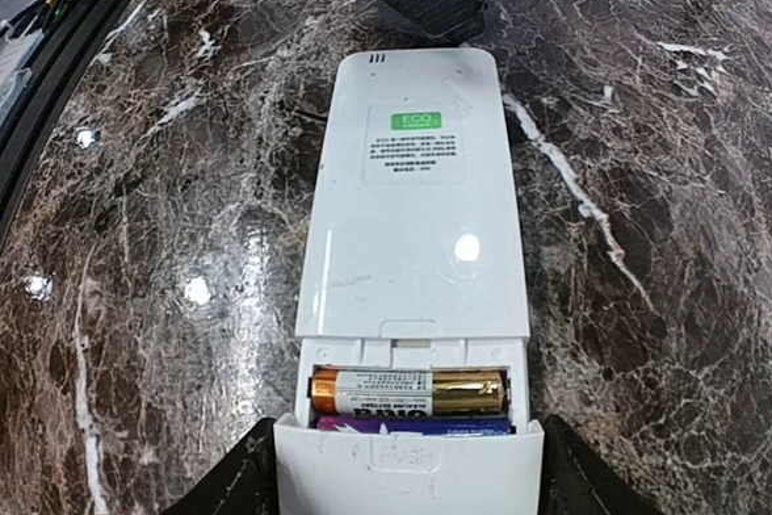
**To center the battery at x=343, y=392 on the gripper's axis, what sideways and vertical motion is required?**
1.4 centimetres to the left, 1.2 centimetres up

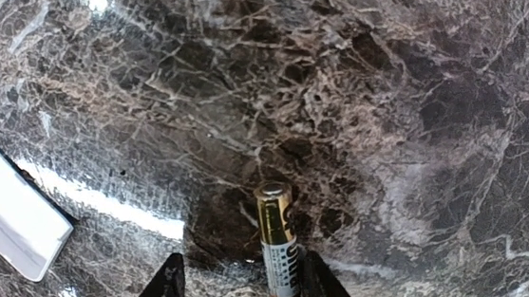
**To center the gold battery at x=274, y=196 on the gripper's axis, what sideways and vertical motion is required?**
0.8 centimetres to the right, 2.9 centimetres up

